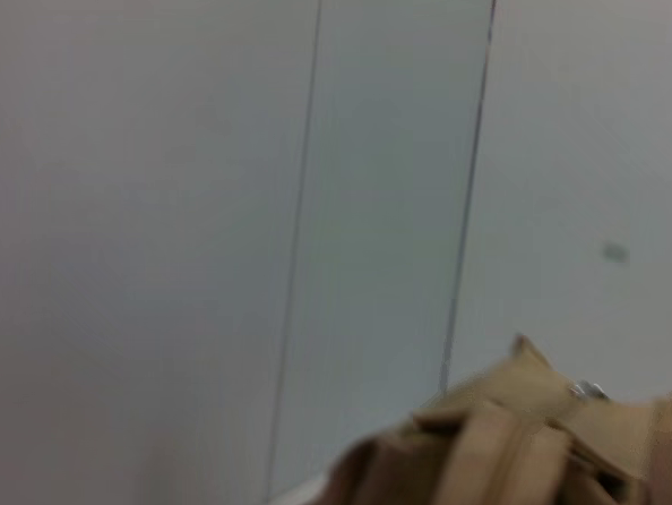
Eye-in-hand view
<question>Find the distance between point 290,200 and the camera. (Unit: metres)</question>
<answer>0.628 m.</answer>
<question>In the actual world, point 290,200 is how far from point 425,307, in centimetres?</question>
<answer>34.3 cm.</answer>
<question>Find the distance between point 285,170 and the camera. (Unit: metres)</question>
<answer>0.616 m.</answer>
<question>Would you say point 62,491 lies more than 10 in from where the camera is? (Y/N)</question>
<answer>Y.</answer>
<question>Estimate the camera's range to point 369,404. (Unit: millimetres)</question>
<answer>809 mm.</answer>
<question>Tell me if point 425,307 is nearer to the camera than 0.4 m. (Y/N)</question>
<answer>N.</answer>
